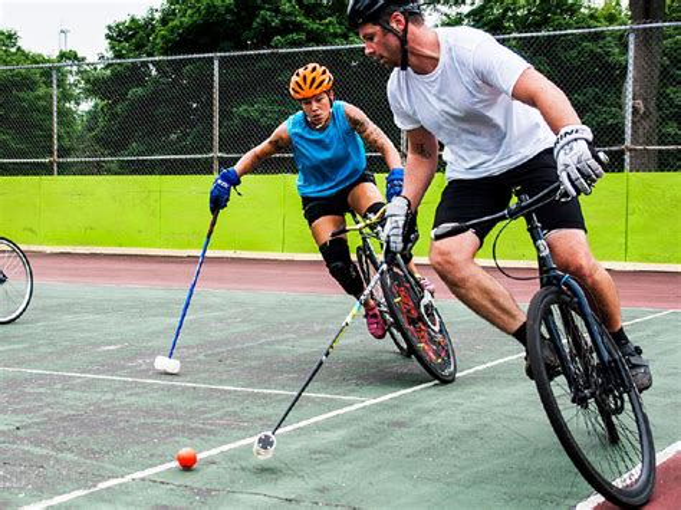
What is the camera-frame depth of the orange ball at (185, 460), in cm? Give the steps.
Edges: (175, 459), (198, 459)
Actual size across the view ~ 9.4 cm
Apparent size = 198 - 175 = 23 px
Focal length ~ 1100 px
Distance = focal length * actual size / apparent size = 1100 * 9.4 / 23 = 449.6 cm
